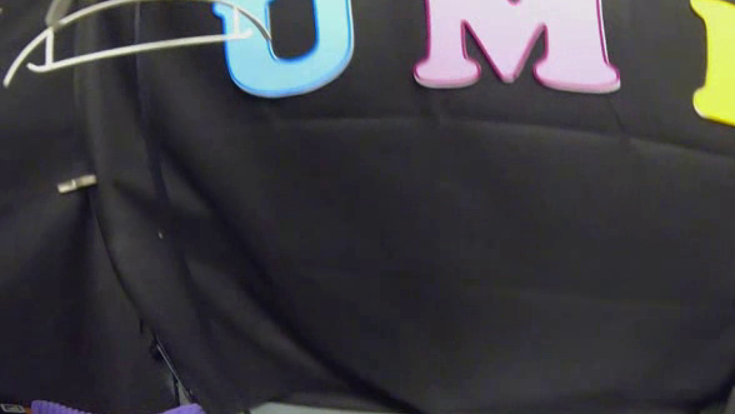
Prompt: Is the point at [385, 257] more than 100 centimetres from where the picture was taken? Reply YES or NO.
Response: NO

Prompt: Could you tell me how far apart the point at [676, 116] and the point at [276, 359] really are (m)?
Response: 1.241 metres

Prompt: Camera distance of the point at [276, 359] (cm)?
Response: 111.8 centimetres

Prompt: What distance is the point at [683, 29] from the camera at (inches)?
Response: 19.1 inches

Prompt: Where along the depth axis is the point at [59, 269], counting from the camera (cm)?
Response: 103.7 centimetres

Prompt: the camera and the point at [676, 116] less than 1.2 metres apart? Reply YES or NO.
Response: YES

